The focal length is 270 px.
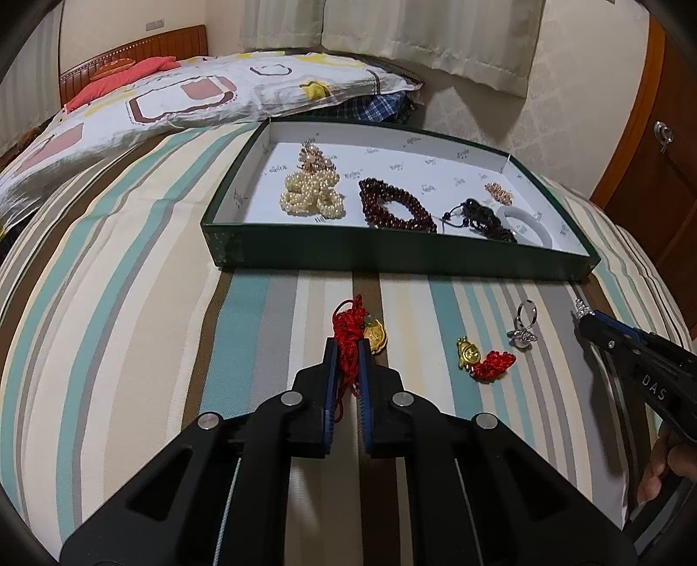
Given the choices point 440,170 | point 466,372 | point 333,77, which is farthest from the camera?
point 333,77

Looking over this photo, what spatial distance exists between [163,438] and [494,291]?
222 millimetres

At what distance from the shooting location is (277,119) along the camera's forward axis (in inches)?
10.45

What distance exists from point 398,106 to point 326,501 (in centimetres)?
98.8

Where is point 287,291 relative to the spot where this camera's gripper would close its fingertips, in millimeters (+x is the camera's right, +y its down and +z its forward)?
(-35, -29, 22)

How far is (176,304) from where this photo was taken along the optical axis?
0.445ft

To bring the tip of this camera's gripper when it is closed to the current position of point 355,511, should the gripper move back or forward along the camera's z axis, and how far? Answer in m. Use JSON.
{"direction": "back", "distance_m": 0.048}

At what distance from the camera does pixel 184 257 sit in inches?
6.24

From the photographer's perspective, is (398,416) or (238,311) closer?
(398,416)

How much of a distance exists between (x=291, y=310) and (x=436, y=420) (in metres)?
0.101

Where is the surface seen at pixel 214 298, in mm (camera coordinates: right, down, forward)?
(-78, 10, 143)

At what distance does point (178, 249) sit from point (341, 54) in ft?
3.808

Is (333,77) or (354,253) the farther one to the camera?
(333,77)

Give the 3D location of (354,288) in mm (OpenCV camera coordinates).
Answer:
(4, 5, 160)

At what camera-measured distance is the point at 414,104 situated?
83.5cm

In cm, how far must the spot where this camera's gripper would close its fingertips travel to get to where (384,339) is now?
2.0

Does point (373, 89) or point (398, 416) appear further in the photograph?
point (373, 89)

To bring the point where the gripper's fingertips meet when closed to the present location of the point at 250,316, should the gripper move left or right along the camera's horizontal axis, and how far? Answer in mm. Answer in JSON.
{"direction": "left", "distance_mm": 53}

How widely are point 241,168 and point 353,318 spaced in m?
0.155

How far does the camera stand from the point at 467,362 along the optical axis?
13.1 centimetres

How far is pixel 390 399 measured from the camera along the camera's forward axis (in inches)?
2.91

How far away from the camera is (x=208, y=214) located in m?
0.136

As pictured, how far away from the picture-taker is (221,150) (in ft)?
0.877

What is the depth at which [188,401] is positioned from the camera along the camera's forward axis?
0.103 m

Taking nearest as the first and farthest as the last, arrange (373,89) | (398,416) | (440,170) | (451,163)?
(398,416)
(440,170)
(451,163)
(373,89)

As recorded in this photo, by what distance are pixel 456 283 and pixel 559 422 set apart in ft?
0.399

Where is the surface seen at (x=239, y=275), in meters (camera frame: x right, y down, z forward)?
(-0.067, -0.003, 0.156)
